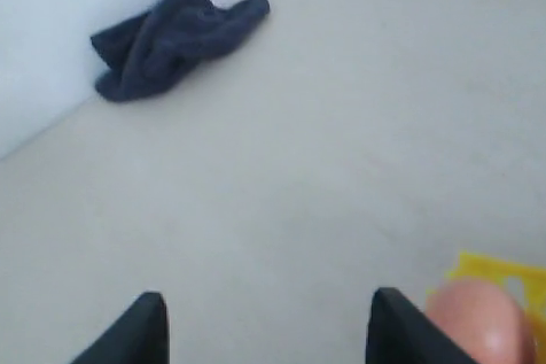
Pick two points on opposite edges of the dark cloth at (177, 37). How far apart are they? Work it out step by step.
True size: about 8.2 cm
Edges: (159, 2), (194, 68)
Size in the image = sqrt((194 - 159)^2 + (68 - 2)^2) = 75 px
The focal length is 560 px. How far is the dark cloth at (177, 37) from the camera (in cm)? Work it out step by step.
Depth = focal length * true size / size in the image = 560 * 8.2 / 75 = 61.2 cm
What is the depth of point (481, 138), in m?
0.379
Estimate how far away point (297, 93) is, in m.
0.504
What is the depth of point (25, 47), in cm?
58.9
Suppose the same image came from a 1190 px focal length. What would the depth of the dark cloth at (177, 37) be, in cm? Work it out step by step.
Depth = focal length * true size / size in the image = 1190 * 8.2 / 75 = 130.1 cm
